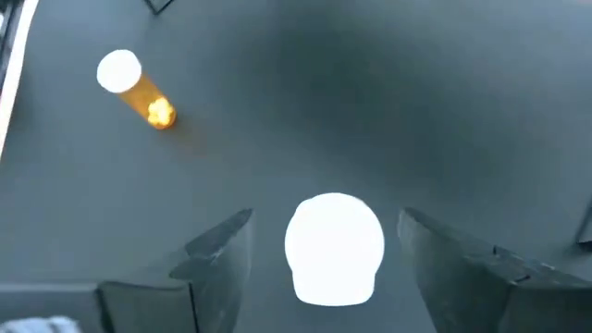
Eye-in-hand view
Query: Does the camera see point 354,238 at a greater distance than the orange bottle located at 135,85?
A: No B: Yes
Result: A: No
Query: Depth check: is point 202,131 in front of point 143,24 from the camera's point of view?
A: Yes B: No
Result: A: Yes
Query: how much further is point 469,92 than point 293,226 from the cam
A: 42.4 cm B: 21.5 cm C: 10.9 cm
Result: C: 10.9 cm
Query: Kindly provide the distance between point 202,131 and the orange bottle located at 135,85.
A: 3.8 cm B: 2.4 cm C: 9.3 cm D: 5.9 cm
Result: D: 5.9 cm
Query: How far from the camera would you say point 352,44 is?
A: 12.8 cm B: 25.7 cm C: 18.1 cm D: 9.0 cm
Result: B: 25.7 cm
